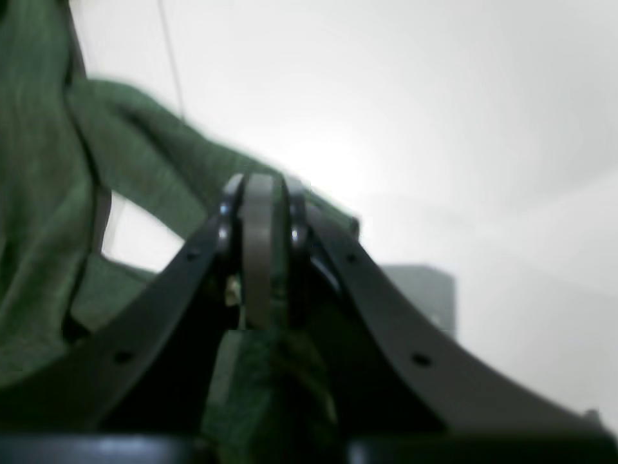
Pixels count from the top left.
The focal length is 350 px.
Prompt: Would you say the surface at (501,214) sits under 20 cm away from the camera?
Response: yes

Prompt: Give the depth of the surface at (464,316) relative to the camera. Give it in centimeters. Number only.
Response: 15.0

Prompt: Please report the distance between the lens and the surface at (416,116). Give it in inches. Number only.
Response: 6.0

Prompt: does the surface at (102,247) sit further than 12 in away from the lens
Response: no

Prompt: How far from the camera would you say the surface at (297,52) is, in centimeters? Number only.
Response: 15.9

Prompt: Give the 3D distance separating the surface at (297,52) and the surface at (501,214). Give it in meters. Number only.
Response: 0.111

